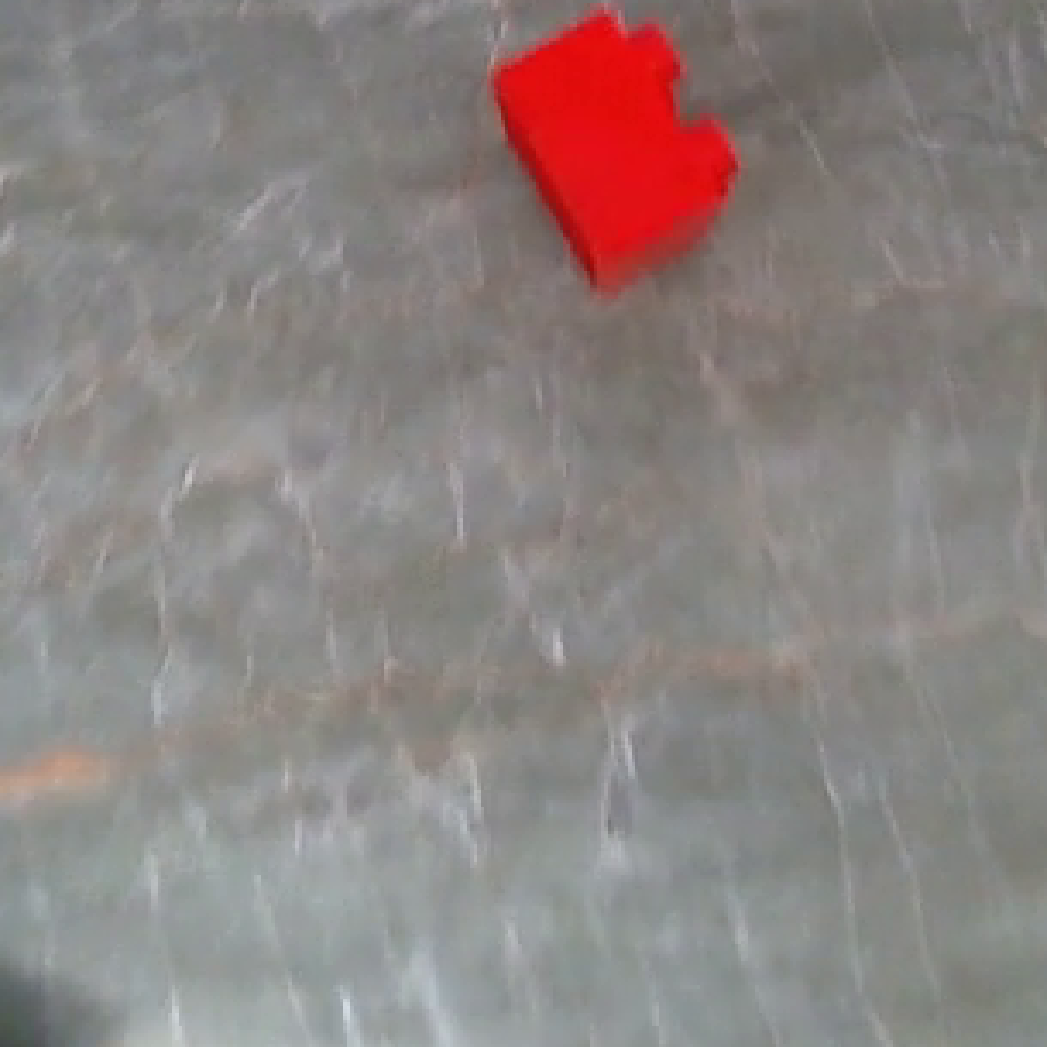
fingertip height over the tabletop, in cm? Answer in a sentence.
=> The fingertips are 11.5 cm off the tabletop.
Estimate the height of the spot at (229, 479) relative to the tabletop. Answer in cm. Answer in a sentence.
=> Measured up from the tabletop, the spot at (229, 479) is at 0.0 cm.
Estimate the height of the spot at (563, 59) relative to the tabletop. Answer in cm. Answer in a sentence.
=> The spot at (563, 59) is 3.0 cm above the tabletop.
